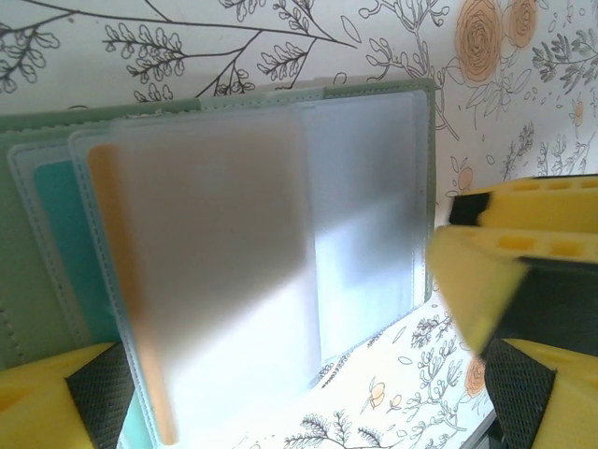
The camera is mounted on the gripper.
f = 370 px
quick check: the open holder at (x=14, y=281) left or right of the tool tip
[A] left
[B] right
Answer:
A
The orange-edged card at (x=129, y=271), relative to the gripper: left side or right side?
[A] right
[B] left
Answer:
B
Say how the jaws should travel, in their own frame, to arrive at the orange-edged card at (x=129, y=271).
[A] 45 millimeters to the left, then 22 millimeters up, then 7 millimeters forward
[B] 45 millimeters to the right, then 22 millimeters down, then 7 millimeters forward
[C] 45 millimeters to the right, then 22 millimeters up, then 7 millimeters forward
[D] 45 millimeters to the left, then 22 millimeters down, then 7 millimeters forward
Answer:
A
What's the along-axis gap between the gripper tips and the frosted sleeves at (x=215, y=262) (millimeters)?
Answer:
17 millimeters
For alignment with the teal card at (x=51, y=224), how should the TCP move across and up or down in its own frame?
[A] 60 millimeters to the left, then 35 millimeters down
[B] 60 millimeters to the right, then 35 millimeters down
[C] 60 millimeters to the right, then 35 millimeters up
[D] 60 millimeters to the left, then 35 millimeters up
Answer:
D
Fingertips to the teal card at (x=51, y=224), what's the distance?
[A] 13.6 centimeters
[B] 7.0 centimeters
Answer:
B
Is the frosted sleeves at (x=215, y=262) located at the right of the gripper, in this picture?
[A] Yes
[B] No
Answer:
B
